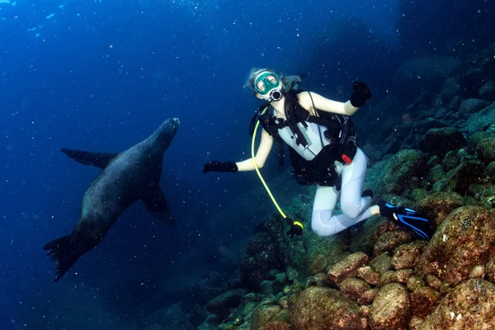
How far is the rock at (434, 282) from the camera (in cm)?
244.5
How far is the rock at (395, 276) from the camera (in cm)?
281.3
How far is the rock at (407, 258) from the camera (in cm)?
295.5
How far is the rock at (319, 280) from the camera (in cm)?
371.9
